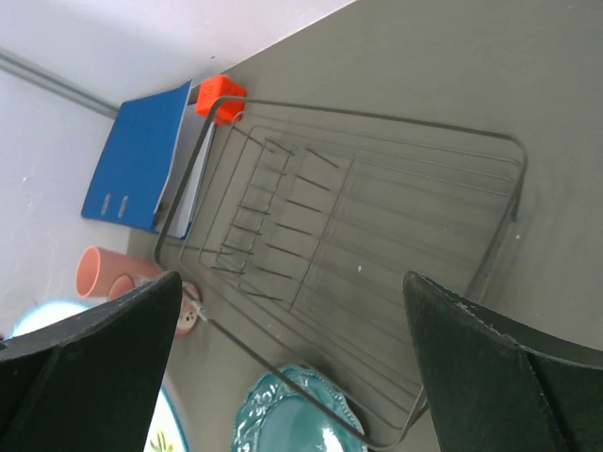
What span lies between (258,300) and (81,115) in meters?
0.649

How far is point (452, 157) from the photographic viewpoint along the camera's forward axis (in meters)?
0.398

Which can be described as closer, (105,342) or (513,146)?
(105,342)

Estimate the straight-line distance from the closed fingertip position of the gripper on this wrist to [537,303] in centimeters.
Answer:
27.5

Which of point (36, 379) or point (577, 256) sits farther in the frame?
point (577, 256)

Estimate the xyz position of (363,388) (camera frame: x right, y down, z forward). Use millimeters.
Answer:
(68, 174, 401)

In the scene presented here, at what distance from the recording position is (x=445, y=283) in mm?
373

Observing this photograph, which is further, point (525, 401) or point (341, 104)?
point (341, 104)

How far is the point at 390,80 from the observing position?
0.473 m

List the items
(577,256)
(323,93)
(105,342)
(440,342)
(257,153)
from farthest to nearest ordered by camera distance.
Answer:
(257,153), (323,93), (577,256), (440,342), (105,342)

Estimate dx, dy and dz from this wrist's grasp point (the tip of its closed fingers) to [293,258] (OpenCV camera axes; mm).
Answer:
(-7, 20, 358)

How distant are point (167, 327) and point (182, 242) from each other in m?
0.575

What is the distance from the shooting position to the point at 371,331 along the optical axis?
41.1cm

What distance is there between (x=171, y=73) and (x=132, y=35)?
0.110 m

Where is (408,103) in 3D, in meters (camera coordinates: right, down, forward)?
(0.131, -0.154, 0.449)

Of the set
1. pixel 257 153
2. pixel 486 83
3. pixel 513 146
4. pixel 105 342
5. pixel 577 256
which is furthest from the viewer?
pixel 257 153

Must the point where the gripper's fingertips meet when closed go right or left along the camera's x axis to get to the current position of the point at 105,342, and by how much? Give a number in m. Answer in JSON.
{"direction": "left", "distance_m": 0.044}

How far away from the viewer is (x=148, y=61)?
28.42 inches

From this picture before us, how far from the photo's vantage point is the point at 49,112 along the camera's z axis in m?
0.786

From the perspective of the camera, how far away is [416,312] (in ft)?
0.437

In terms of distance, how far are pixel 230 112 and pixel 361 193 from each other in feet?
1.045

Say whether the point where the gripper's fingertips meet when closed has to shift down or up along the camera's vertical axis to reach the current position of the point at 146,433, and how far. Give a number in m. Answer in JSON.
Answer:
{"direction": "down", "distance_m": 0.045}

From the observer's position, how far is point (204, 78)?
0.761m

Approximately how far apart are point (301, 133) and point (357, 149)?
0.109 metres

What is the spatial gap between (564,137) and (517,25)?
14.2 cm

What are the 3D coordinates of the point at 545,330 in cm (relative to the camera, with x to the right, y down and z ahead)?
(20.9, 8.6, 31.2)

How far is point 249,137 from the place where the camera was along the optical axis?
626 mm
